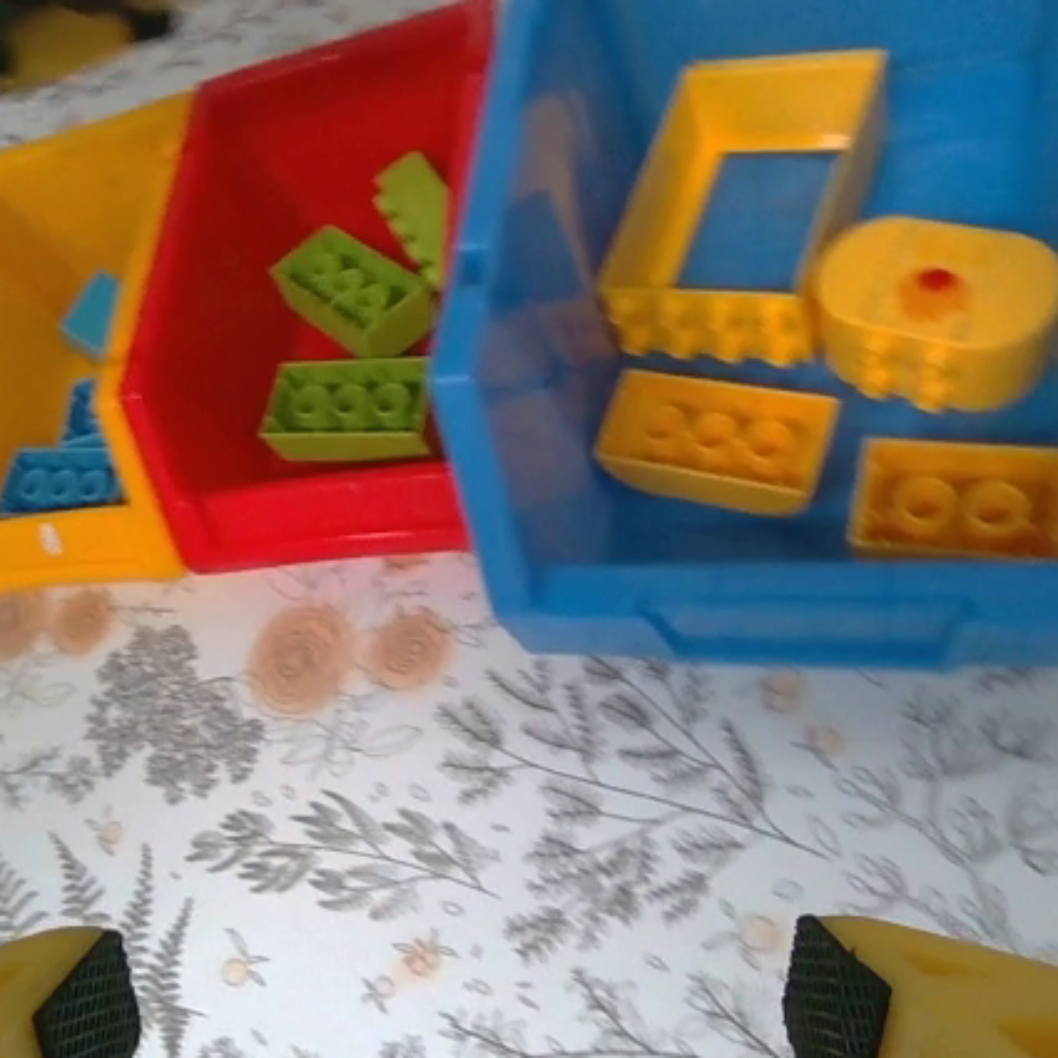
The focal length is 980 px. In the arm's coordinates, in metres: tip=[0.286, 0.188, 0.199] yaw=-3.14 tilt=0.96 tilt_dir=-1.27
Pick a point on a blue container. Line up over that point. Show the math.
Blue container: at (815, 611)
Where the gripper would land: (739, 1031)
Error right in the image ≈ 0.037 m
Error up in the image ≈ 0.086 m
Image right, in the arm's axes = (cos(yaw), sin(yaw)) = (cos(-3.14), sin(-3.14)) = (-1.000, -0.002)
Image up, in the arm's axes = (-sin(yaw), cos(yaw)) = (0.002, -1.000)
Move = error right * image right + error up * image up = 0.037 * (-1.000, -0.002) + 0.086 * (0.002, -1.000) = (-0.037, -0.086) m
Target = tip + move = (0.286, 0.188) + (-0.037, -0.086) = (0.249, 0.102) m
Length of the move = sqrt((-0.037)^2 + (-0.086)^2) = 0.094 m
Already lined up (within 0.02 m)? 0.094 >= 0.02, so no
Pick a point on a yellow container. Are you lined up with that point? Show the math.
Yellow container: at (18, 553)
Where the gripper would land: (739, 1031)
Error right in the image ≈ -0.234 m
Error up in the image ≈ 0.168 m
Image right, in the arm's axes = (cos(yaw), sin(yaw)) = (cos(-3.14), sin(-3.14)) = (-1.000, -0.002)
Image up, in the arm's axes = (-sin(yaw), cos(yaw)) = (0.002, -1.000)
Move = error right * image right + error up * image up = -0.234 * (-1.000, -0.002) + 0.168 * (0.002, -1.000) = (0.234, -0.168) m
Target = tip + move = (0.286, 0.188) + (0.234, -0.168) = (0.520, 0.020) m
Length of the move = sqrt(0.234^2 + (-0.168)^2) = 0.288 m
Lined up (within 0.02 m)? 0.288 >= 0.02, so no
